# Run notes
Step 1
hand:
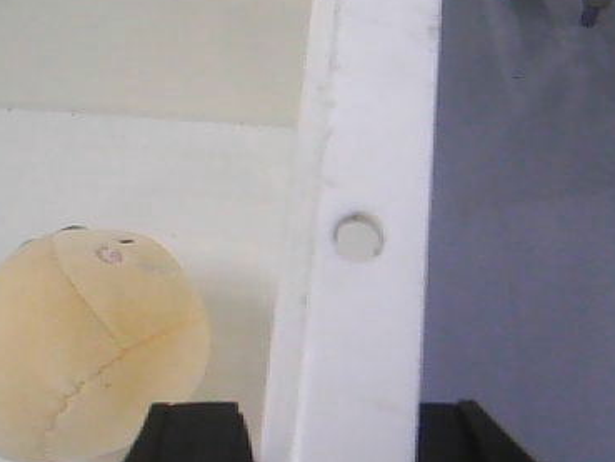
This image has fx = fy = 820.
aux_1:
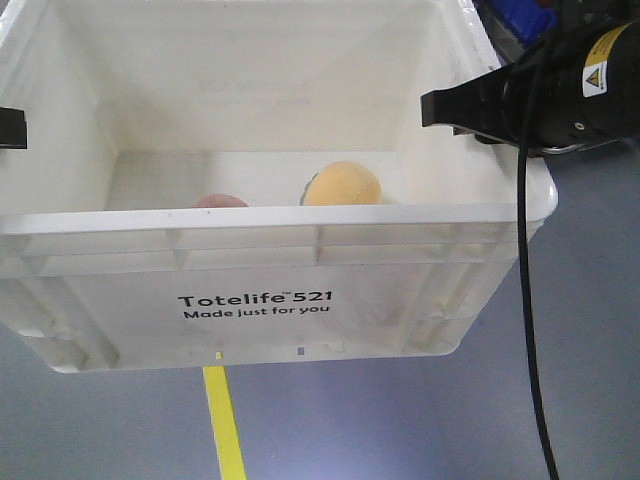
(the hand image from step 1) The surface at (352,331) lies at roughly 3.7in from the camera.
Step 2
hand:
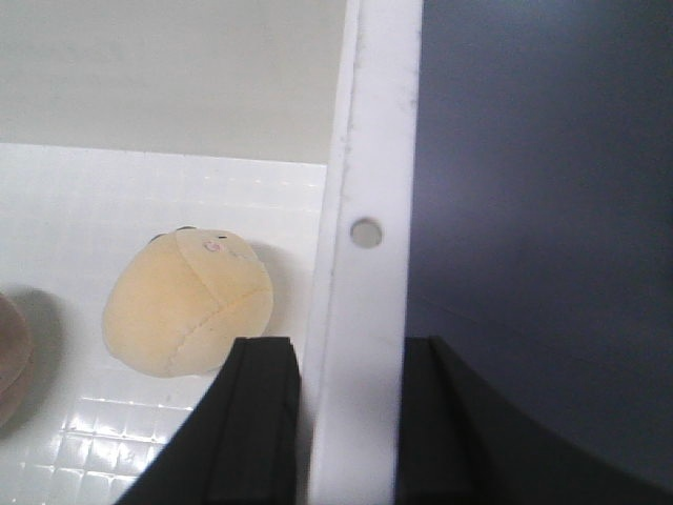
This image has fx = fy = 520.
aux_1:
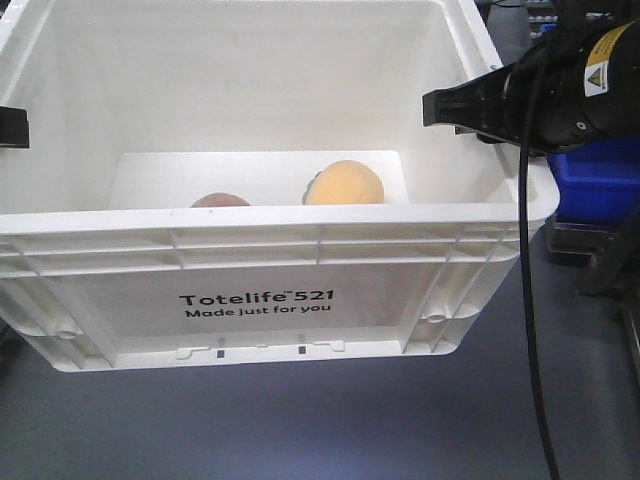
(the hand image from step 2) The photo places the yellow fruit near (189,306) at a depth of 10.9in.
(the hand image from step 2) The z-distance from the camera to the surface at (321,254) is 3.9in.
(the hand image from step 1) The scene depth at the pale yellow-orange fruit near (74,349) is 10.4in.
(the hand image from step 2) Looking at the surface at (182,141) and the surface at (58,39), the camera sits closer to the surface at (58,39).
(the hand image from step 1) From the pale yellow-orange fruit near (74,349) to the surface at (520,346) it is 42.2in.
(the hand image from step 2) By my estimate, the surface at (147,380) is 11.2in from the camera.
